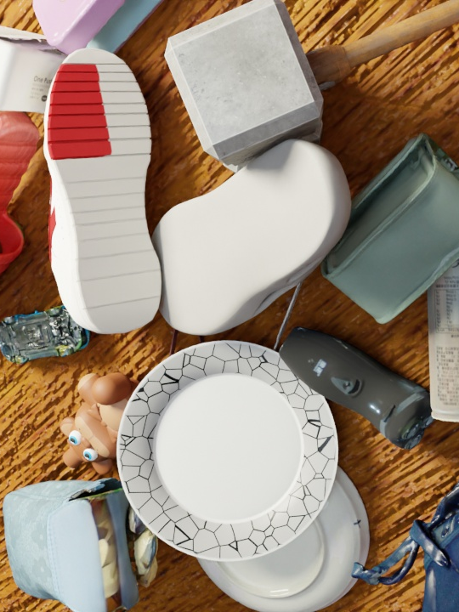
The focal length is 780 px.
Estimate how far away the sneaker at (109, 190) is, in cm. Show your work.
Edges: (90, 49), (109, 334)
True size across the view ≈ 25.0 cm
Apparent size = √((109 - 90)² + (334 - 49)²) = 286 px
Depth = focal length × true size / apparent size = 780 × 25.0 / 286 = 68.2 cm
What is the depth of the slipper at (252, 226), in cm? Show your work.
Edges: (160, 304), (349, 189)
True size across the view ≈ 17.4 cm
Apparent size = √((349 - 160)² + (304 - 189)²) = 221 px
Depth = focal length × true size / apparent size = 780 × 17.4 / 221 = 61.4 cm
